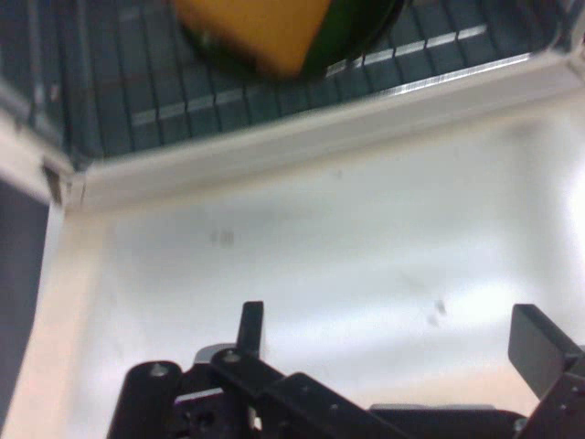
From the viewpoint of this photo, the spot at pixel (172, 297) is 439mm away.
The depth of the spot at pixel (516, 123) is 440mm.
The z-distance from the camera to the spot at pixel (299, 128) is 446mm.
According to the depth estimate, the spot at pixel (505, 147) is 436mm from the camera.
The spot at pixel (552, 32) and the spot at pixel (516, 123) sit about 71mm from each other.
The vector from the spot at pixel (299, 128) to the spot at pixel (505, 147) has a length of 163mm.
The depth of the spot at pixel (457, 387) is 390mm.
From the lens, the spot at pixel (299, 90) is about 466mm away.
